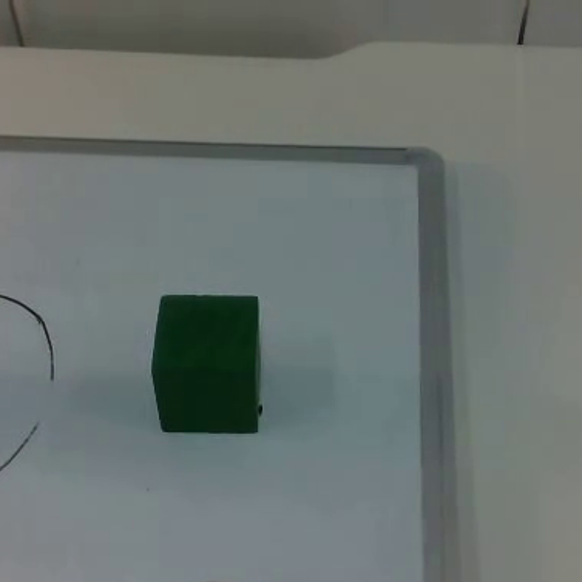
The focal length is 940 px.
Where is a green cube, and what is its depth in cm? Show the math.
Location: (206, 351)
Opposite edges: (204, 431), (208, 295)
Size in pixels = √((208 − 204)² + (431 − 295)²) = 136 px
True size ≈ 6.7 cm
Depth = focal length × true size / size in pixels = 940 × 6.7 / 136 = 46.3 cm
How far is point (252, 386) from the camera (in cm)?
44.3
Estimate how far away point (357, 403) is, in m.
0.483
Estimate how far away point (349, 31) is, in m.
0.732
